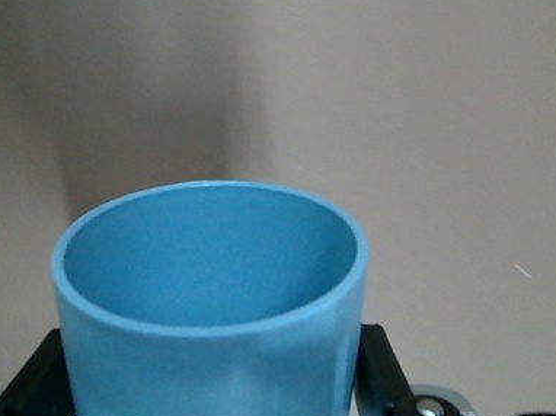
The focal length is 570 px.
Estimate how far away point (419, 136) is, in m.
0.256
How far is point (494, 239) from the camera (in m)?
0.265
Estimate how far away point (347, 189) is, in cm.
25.3
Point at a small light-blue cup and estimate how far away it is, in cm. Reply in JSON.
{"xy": [211, 294], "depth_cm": 17.8}
